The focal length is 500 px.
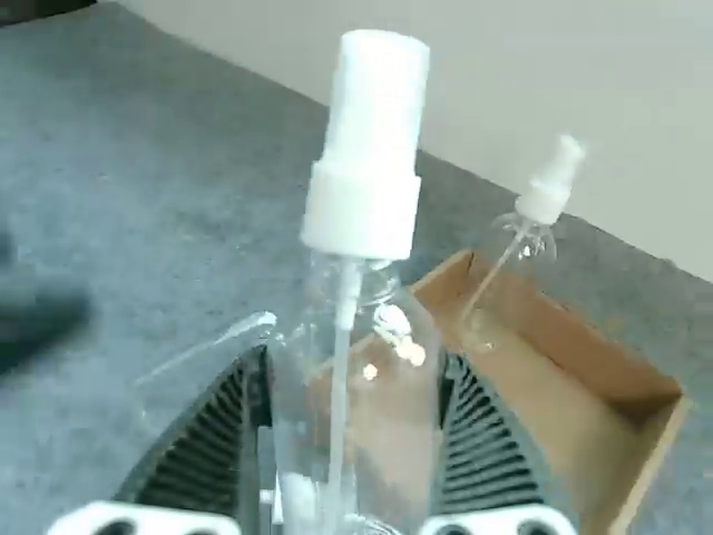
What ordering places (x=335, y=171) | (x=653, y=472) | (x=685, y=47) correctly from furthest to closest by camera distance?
(x=685, y=47) > (x=653, y=472) > (x=335, y=171)

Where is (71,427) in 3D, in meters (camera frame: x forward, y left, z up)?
(0.264, 0.156, -0.083)

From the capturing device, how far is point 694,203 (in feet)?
1.229

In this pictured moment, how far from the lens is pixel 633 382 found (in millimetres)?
290

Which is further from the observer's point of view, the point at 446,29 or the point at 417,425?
the point at 446,29

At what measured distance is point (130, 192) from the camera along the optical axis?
39.0 cm

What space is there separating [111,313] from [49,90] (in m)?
0.288

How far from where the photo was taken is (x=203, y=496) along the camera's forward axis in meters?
0.080

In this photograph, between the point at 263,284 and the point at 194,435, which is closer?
the point at 194,435

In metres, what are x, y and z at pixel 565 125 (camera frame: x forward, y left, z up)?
(0.395, -0.153, 0.112)

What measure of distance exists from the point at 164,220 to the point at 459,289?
8.75 inches

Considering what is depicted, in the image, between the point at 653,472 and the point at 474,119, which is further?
the point at 474,119

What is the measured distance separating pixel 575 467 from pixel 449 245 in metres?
0.177

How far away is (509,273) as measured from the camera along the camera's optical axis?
0.277 metres

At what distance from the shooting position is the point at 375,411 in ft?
0.369

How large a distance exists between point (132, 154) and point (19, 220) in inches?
4.02

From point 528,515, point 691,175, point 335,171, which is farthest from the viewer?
point 691,175

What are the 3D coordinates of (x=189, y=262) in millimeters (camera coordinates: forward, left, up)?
(349, 125, 4)

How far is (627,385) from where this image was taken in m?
0.293

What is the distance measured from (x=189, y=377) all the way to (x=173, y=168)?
0.200 m

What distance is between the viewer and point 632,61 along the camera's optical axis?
348 millimetres

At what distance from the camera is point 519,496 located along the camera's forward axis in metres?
0.081

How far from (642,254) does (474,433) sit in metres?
0.376
